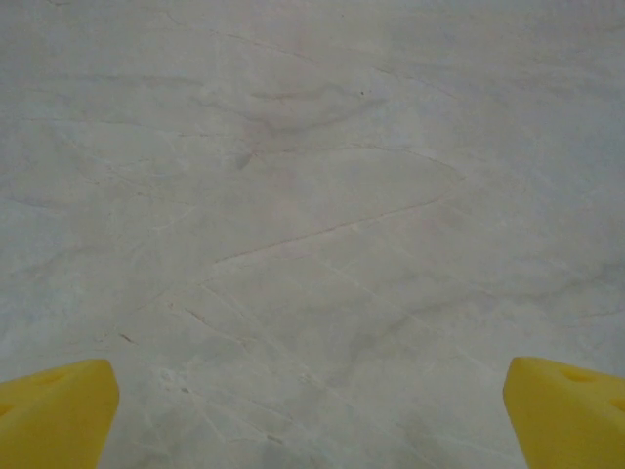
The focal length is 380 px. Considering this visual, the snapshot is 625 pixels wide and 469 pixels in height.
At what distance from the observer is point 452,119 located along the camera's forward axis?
201 mm

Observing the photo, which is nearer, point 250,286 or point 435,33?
point 250,286

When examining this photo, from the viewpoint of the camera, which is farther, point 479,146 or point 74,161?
point 479,146

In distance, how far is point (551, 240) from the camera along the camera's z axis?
0.162m

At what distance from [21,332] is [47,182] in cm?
6.8

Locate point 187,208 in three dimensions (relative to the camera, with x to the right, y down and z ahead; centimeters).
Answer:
(-5.0, -1.1, 16.0)

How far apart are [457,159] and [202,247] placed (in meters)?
0.126

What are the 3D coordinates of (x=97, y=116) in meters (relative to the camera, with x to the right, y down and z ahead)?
(-0.103, -0.058, 0.186)

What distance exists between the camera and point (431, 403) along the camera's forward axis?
0.406ft

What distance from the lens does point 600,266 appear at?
157mm

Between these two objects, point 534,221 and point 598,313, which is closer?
point 598,313

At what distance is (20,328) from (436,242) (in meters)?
0.156

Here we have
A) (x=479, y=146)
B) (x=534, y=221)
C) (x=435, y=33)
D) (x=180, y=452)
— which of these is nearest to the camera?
(x=180, y=452)

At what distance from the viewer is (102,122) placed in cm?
18.4

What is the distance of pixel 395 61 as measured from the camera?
22.8 cm

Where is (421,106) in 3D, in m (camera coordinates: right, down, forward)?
(0.061, -0.069, 0.205)

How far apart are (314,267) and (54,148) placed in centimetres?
13.2

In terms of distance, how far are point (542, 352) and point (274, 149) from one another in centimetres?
13.7

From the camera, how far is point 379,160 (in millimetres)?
182

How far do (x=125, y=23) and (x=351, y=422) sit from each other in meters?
0.252

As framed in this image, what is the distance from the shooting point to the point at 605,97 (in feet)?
0.725

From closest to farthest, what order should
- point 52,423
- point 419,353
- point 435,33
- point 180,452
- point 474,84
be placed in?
point 52,423 → point 180,452 → point 419,353 → point 474,84 → point 435,33

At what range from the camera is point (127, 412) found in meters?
0.117
